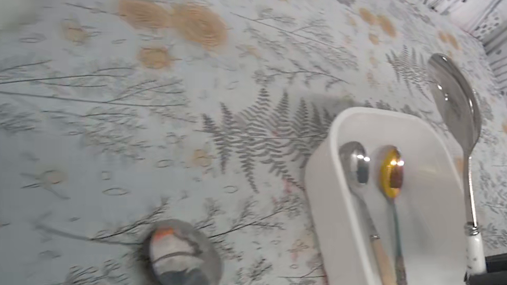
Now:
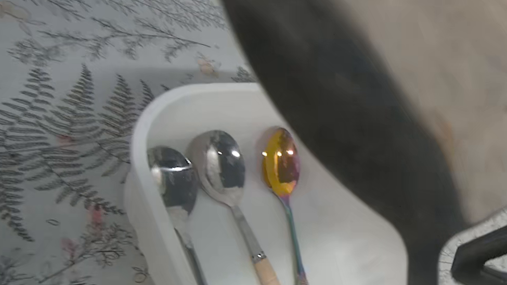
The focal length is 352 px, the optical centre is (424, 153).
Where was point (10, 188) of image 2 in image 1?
[249, 159]
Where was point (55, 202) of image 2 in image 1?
[268, 172]
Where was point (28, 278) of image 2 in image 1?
[256, 215]
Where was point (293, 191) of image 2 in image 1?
[397, 195]
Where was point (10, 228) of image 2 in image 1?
[248, 182]
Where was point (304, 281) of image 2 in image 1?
[402, 263]
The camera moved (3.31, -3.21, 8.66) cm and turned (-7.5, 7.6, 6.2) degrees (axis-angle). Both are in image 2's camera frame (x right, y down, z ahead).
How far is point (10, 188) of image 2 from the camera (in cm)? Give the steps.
In image 1: (249, 159)
Lens distortion: small
Corrected for the turn = (249, 159) rotated by (7.5, -7.6, -6.2) degrees = (185, 135)
Shift in x = 185 - 10 = 175 px
Pixels from centre = 185 - 424 = -239 px
Depth = (focal length * move right - pixels from centre * move ahead) / shift = (352 * 3.31 - (-239) * 8.66) / 175 = (1165.12 - (-2069.74)) / 175 = 3234.86 / 175 = 18.5 cm
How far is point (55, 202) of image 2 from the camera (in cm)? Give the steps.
In image 1: (268, 172)
Lens distortion: small
Corrected for the turn = (268, 172) rotated by (7.5, -7.6, -6.2) degrees = (209, 146)
Shift in x = 209 - 55 = 154 px
Pixels from centre = 209 - 424 = -215 px
Depth = (focal length * move right - pixels from centre * move ahead) / shift = (352 * 3.31 - (-215) * 8.66) / 154 = (1165.12 - (-1861.9)) / 154 = 3027.02 / 154 = 19.7 cm
